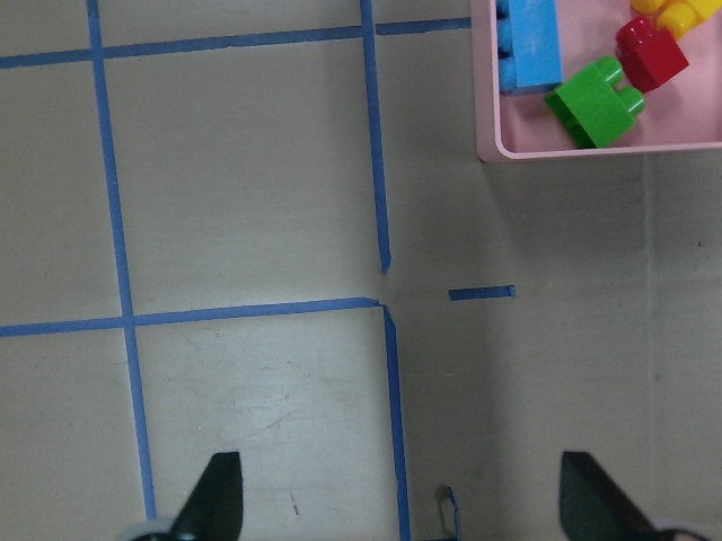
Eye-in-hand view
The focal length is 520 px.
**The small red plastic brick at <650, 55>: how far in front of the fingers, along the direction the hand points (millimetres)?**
Approx. 292 millimetres.

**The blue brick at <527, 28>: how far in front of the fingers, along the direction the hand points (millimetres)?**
Approx. 291 millimetres.

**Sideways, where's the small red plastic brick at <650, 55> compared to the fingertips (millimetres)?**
Something like 219 millimetres to the right.

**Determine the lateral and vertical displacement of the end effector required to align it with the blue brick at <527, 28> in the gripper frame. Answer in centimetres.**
It's 11.8 centimetres to the right and 22.4 centimetres up.

